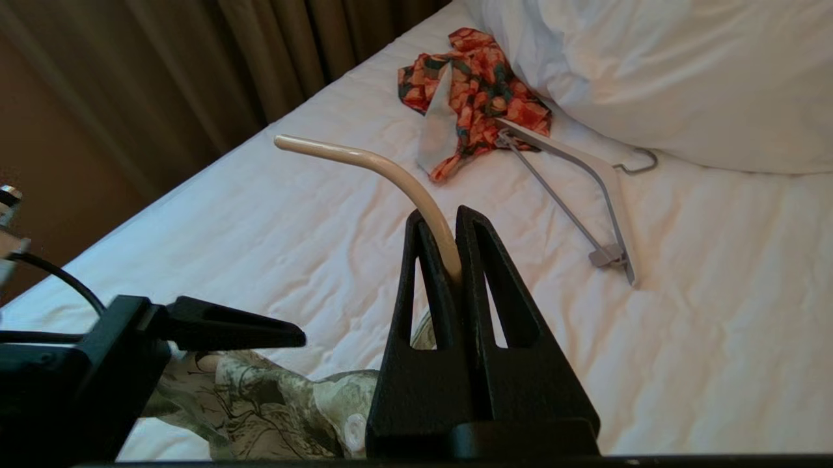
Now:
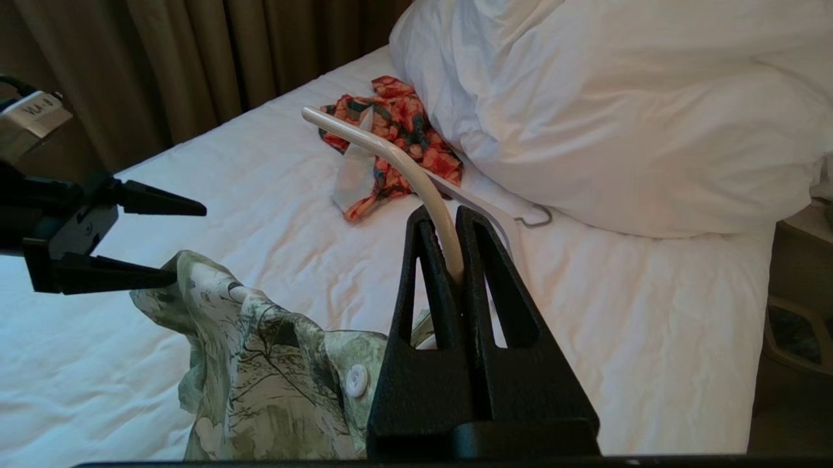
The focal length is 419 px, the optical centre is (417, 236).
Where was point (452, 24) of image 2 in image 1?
out of view
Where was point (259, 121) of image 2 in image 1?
[341, 92]
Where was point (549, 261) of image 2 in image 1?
[656, 210]
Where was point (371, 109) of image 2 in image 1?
[449, 65]
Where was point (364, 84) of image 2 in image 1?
[441, 40]
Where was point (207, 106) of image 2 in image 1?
[293, 83]
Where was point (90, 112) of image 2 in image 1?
[197, 104]
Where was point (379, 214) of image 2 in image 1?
[463, 172]
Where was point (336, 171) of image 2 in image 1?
[419, 134]
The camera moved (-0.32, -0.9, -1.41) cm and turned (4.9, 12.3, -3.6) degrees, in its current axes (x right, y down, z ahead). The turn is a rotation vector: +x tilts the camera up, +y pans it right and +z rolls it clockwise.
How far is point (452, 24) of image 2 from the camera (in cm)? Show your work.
In image 1: out of view, so can't triangulate
Depth ≈ 93.9 cm
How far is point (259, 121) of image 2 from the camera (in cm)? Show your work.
In image 1: (341, 92)
Lens distortion: small
Without the rotation = (341, 92) rotated by (-4.9, -12.3, 3.6) degrees = (255, 116)
Disparity in y = 116 − 121 = -5 px, too small to triangulate
Depth ≈ 101.0 cm
